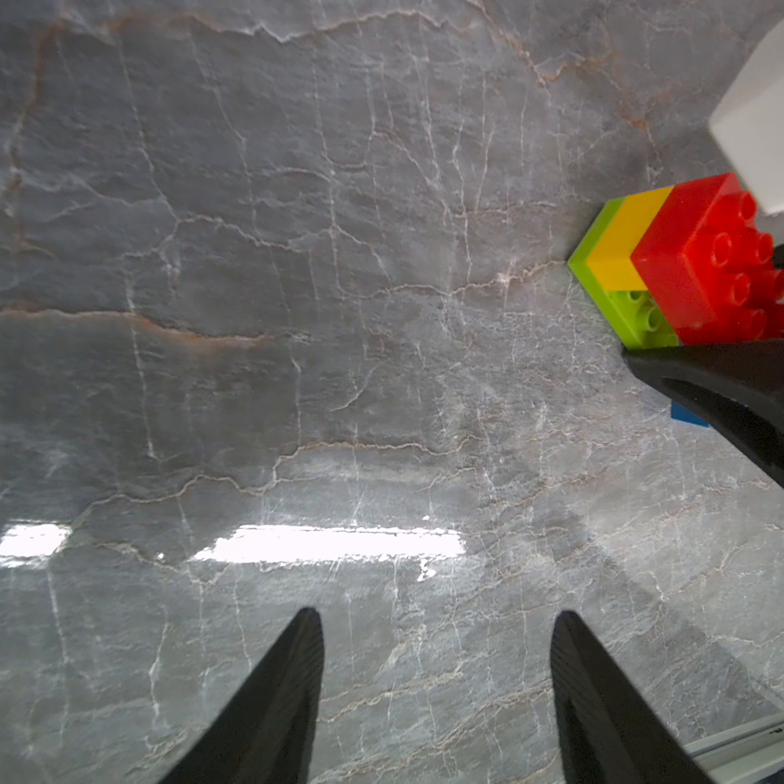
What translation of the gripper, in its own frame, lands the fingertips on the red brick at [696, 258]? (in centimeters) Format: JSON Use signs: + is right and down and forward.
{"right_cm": 8.6, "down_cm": -5.9, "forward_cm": 8.2}
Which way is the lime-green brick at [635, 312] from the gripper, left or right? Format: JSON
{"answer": "right"}
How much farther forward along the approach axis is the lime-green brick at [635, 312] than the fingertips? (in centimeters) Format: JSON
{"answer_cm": 10.7}
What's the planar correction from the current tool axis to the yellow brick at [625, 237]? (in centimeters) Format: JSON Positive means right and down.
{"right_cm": 6.9, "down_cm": -6.3}
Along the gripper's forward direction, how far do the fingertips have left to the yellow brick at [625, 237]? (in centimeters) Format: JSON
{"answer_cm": 10.0}
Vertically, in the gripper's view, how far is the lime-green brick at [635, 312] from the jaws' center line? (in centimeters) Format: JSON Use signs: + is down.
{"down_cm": -3.4}
